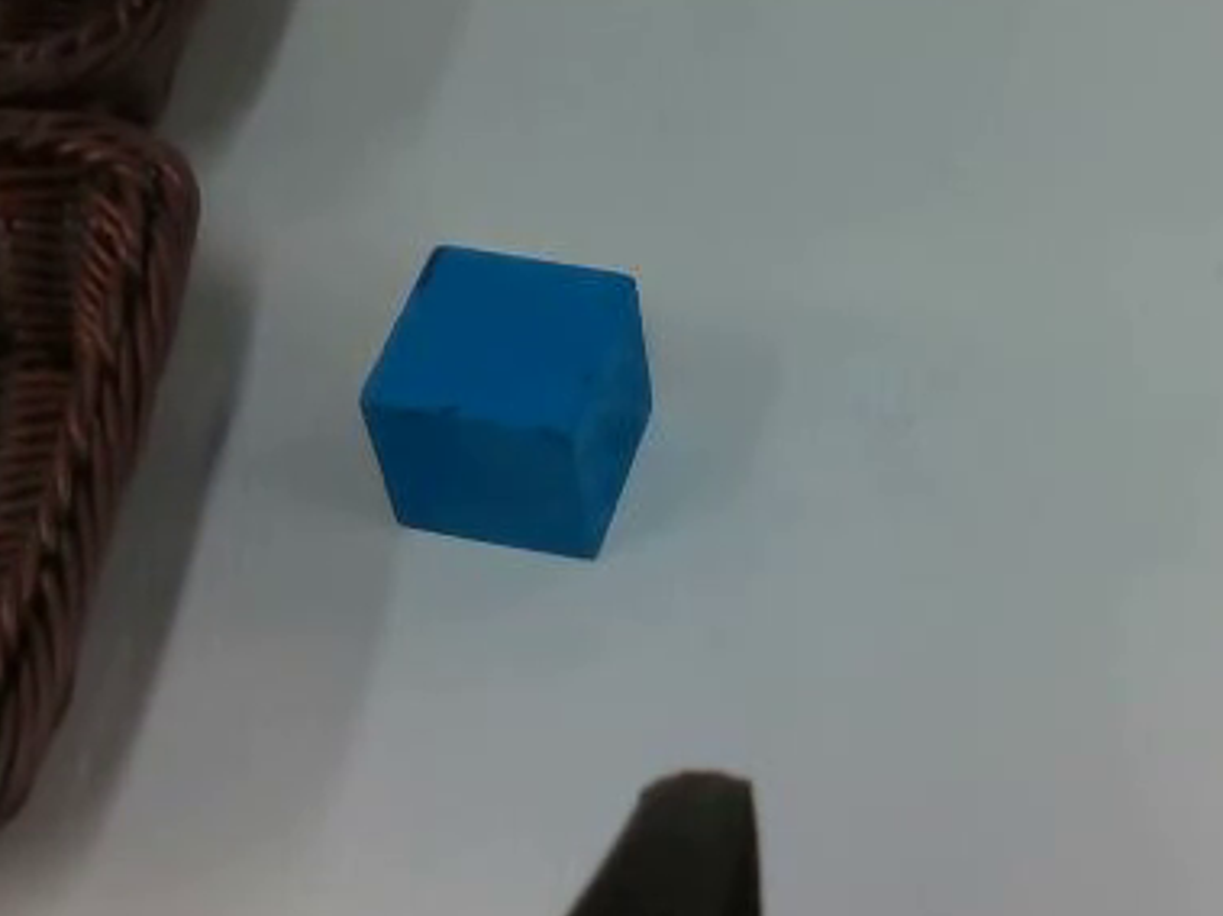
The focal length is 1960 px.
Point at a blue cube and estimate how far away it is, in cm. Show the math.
Location: (505, 401)
Edges: (482, 539), (531, 259)
Apparent size = √((531 - 482)² + (539 - 259)²) = 284 px
True size ≈ 6.8 cm
Distance from the camera = focal length × true size / apparent size = 1960 × 6.8 / 284 = 46.9 cm
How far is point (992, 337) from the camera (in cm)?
51.0
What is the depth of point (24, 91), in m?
0.477
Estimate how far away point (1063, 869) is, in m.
0.416
